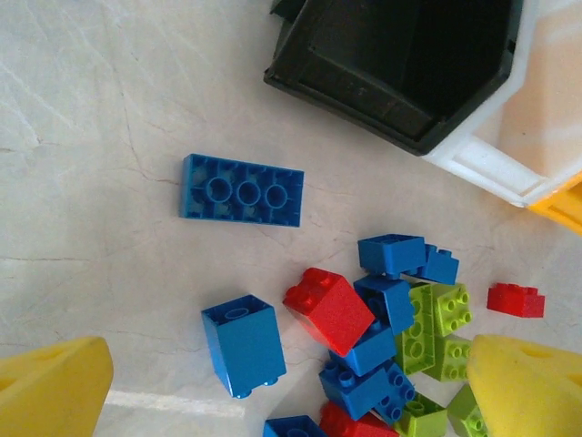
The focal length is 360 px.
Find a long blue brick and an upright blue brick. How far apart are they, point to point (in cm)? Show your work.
Long blue brick: pixel (241, 189), depth ≈ 19.1 cm
Upright blue brick: pixel (243, 345), depth ≈ 17.9 cm
Offset across the image ≈ 7.9 cm
Depth offset = 19.1 - 17.9 = 1.2 cm
Distance = √(offset across the image² + depth offset²) = √(7.9² + 1.2²) = 8.0 cm
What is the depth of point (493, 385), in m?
0.083
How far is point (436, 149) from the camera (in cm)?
23.4
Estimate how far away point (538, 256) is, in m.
0.354
